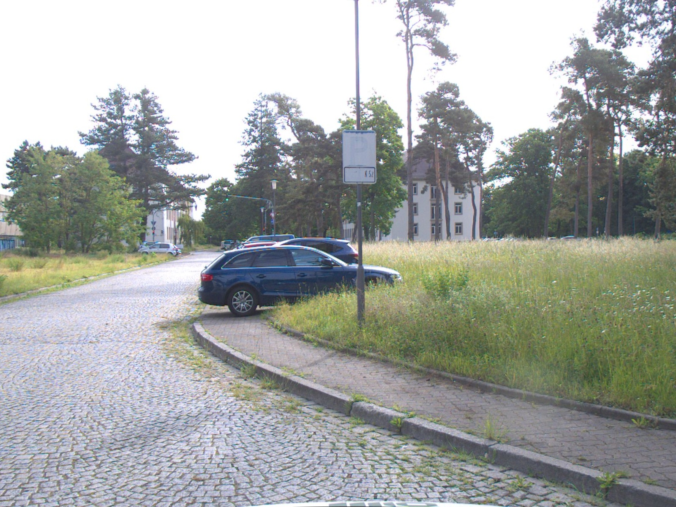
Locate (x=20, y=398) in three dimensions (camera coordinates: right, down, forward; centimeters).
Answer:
(-317, 138, 686)

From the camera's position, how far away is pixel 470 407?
6.34 m

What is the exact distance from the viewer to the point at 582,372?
21.6ft

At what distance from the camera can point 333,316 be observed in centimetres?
1098

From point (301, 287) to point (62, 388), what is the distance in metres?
7.82

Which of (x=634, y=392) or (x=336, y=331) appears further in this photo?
(x=336, y=331)

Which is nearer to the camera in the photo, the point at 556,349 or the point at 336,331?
the point at 556,349

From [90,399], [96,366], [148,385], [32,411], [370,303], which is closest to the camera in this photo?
[32,411]

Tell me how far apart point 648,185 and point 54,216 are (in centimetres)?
5316

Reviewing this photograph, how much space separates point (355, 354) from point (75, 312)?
9518 mm

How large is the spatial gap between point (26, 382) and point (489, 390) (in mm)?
5096

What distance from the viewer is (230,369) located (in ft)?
29.1

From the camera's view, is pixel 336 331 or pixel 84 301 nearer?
pixel 336 331

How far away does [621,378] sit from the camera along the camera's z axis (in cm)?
607

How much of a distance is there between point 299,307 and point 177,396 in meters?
5.98

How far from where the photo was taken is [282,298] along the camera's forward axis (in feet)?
47.7

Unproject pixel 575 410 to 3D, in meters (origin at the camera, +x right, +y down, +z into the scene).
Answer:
(2.09, 1.32, 5.98)

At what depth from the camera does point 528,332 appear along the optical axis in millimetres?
7700

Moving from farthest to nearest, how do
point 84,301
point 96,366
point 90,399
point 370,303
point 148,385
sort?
1. point 84,301
2. point 370,303
3. point 96,366
4. point 148,385
5. point 90,399

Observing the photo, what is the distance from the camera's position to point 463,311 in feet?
28.2

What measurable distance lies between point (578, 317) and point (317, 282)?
7.75m

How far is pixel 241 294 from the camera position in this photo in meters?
14.7

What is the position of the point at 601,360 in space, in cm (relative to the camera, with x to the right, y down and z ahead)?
(260, 101, 671)
